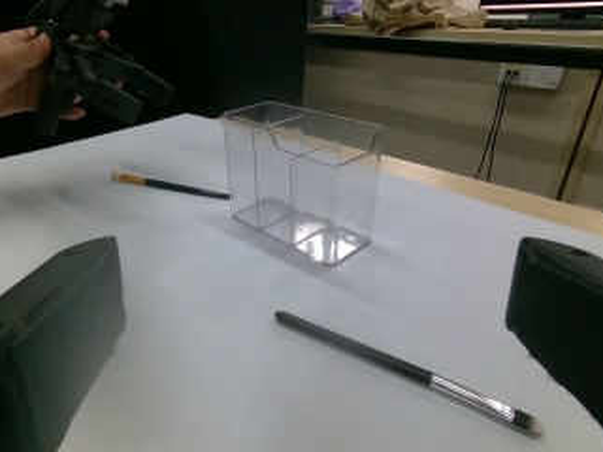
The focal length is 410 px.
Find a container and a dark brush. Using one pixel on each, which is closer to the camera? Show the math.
Container: at (302, 177), depth ≈ 30.4 cm
Dark brush: at (406, 370), depth ≈ 22.7 cm
Comparison: 22.7 < 30.4
Answer: dark brush
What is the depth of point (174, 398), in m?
0.220
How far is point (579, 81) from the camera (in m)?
1.180
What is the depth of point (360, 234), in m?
0.334
